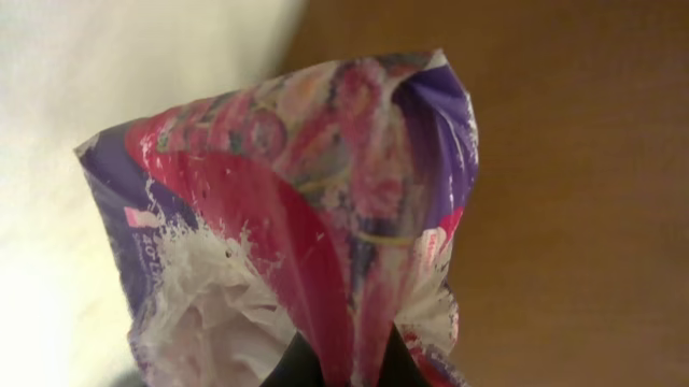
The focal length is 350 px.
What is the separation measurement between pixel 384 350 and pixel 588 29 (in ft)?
0.585

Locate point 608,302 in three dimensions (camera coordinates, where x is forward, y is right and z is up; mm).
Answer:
(166, 128, -53)

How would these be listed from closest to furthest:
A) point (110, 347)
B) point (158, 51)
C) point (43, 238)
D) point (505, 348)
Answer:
1. point (505, 348)
2. point (158, 51)
3. point (43, 238)
4. point (110, 347)

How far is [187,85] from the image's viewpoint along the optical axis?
251mm

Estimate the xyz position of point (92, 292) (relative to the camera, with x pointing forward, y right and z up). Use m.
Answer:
(0.335, -0.241, -0.098)

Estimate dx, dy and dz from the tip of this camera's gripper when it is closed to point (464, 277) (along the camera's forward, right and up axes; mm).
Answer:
(112, 73, -16)

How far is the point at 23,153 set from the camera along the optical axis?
0.209 metres

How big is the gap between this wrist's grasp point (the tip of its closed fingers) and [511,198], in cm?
13.4

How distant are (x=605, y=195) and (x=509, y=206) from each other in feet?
0.139

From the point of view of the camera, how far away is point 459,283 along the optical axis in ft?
0.684

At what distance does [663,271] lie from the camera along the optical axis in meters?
0.153

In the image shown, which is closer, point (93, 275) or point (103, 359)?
point (93, 275)

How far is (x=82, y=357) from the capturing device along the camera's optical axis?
377 mm

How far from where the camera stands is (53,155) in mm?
222

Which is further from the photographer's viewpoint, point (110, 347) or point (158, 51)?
point (110, 347)

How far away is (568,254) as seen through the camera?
174 millimetres

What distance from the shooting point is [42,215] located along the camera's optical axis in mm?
246

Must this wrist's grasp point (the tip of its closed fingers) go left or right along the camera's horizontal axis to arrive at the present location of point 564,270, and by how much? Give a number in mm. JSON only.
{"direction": "right", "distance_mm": 113}

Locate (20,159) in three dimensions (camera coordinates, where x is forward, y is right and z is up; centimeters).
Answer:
(21.1, -19.6, 2.0)

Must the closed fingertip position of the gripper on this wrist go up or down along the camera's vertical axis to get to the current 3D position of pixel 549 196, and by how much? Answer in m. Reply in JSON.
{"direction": "up", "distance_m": 0.033}

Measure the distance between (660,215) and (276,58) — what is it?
0.261 m

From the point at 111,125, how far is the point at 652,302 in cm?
31.8

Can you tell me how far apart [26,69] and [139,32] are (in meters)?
0.060

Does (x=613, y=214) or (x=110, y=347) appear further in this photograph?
(x=110, y=347)

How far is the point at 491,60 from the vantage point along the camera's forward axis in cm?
18.8

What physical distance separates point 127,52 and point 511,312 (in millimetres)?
272

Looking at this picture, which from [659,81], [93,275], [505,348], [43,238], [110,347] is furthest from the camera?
[110,347]
